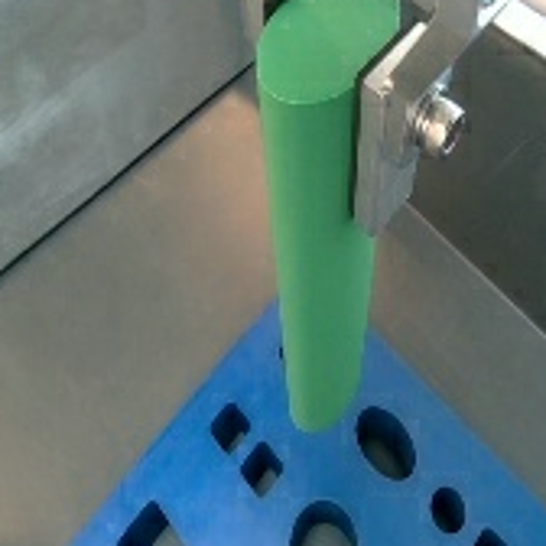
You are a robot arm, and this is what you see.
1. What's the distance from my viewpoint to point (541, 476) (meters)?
approximately 0.373 m
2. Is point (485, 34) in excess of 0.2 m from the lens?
yes
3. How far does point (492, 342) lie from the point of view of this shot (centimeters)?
approximately 42.1 cm
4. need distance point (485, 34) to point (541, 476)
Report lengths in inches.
approximately 10.1 in
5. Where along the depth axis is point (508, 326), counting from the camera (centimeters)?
approximately 42.5 cm
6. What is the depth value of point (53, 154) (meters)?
approximately 0.525 m
